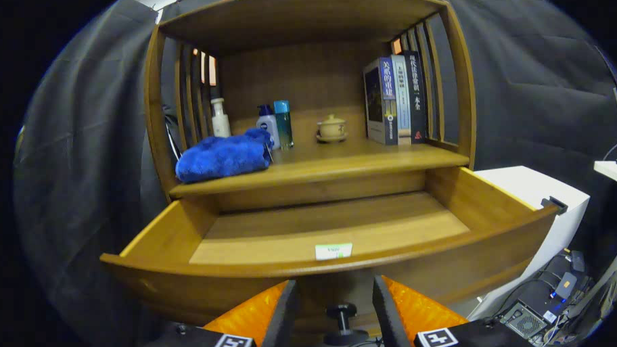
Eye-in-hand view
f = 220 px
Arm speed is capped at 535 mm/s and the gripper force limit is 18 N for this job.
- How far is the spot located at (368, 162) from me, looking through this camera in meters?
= 0.388
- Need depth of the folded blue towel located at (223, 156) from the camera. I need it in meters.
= 0.382
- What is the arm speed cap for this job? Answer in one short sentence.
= The arm speed is capped at 535 mm/s.
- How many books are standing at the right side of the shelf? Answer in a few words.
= Three books.
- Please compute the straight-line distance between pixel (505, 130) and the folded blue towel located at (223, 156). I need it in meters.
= 1.583
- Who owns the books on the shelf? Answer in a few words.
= Can't tell from the photo.
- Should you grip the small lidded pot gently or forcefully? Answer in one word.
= Gently
